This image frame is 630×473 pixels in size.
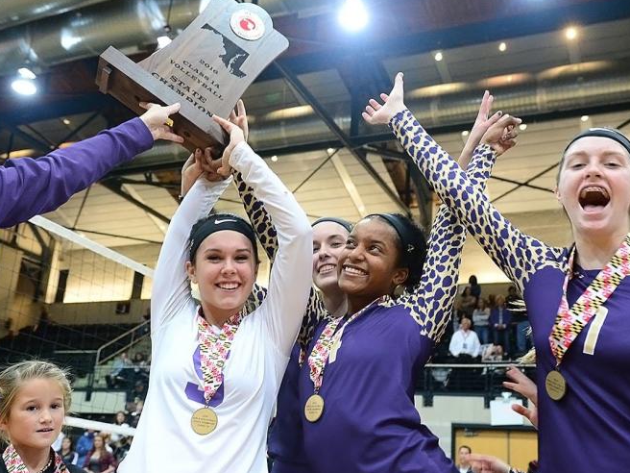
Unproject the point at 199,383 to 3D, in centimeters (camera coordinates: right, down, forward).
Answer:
(-37, 47, 225)

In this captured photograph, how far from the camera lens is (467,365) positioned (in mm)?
11442

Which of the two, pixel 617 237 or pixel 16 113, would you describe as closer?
pixel 617 237

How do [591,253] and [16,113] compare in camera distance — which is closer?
[591,253]

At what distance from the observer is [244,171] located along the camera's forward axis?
254cm

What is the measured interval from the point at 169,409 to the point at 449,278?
41.6 inches

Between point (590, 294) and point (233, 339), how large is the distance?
1132 millimetres

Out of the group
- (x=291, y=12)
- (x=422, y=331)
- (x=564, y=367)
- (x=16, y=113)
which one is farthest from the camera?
(x=16, y=113)

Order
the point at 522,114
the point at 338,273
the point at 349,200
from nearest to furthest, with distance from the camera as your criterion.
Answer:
the point at 338,273, the point at 522,114, the point at 349,200

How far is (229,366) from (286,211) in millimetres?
573

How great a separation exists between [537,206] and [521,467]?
20.4 ft

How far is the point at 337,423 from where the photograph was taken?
2.19 metres

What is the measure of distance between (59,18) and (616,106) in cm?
741

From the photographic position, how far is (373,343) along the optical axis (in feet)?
7.64

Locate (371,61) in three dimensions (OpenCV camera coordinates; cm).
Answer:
(83, -262, 1068)

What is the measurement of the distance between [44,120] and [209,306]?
12027 mm

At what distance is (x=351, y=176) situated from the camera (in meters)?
14.8

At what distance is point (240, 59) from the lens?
9.09 feet

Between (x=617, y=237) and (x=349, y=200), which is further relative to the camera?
(x=349, y=200)

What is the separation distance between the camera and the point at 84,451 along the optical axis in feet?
38.7

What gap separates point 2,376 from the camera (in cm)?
305

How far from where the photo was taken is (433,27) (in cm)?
965

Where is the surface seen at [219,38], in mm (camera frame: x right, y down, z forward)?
(-375, -771, 2761)
